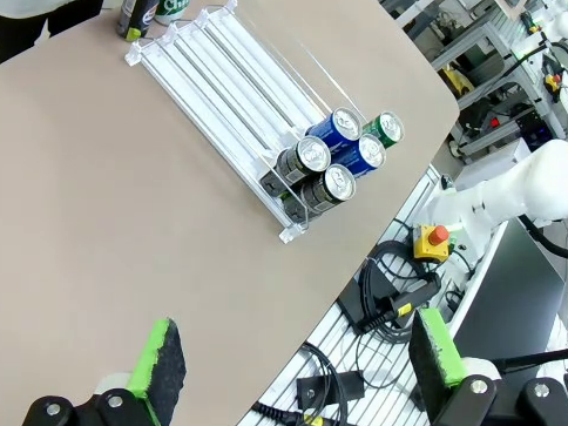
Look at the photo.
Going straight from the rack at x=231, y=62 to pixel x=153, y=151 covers 0.22 meters.
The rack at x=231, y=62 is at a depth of 0.69 meters.
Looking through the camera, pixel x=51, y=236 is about 0.47 meters away.
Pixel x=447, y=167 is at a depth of 2.54 meters.
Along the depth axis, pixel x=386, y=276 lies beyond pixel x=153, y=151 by 0.35 meters.
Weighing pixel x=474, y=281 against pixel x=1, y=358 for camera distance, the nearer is pixel x=1, y=358.
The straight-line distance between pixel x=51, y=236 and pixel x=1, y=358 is 0.16 meters.
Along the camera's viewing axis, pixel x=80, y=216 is 0.50 meters out.
